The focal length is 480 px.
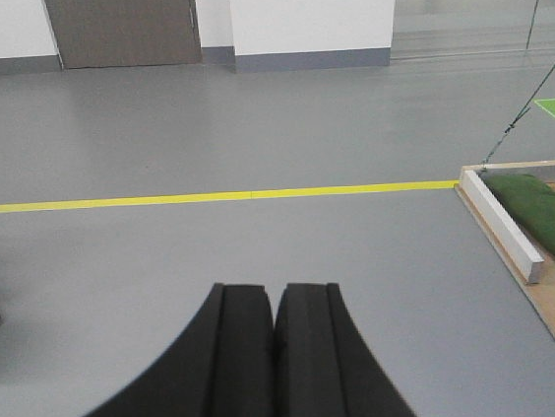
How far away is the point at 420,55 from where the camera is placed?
3.112 meters

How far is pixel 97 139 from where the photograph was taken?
7.601 feet

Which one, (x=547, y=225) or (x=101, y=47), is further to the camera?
(x=101, y=47)

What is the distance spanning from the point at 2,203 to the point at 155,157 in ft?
2.019

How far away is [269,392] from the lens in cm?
9.8

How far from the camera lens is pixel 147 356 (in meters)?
1.226

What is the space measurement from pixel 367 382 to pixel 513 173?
1815 mm

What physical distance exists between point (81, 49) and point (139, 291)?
235.1 cm

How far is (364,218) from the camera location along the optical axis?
1.664 meters

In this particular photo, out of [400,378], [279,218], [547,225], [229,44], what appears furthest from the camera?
[229,44]

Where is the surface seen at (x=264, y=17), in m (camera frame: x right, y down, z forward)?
(-0.079, -1.137, 2.861)

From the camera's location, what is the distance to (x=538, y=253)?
1325 mm

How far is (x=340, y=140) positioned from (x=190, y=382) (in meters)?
2.128

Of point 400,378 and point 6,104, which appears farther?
point 6,104

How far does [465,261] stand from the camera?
4.775ft

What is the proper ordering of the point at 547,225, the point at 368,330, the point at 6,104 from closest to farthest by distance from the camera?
1. the point at 368,330
2. the point at 547,225
3. the point at 6,104

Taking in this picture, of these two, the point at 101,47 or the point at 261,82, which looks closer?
the point at 261,82

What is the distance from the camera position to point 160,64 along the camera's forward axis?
10.643 feet

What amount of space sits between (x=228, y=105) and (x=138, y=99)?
1.813ft

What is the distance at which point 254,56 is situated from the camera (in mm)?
2983

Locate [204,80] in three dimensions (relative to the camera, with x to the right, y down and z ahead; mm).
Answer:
(-450, -786, 2958)

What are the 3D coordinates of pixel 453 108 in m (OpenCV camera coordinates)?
(0.866, -0.492, 2.391)

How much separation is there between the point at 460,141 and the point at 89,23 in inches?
94.67
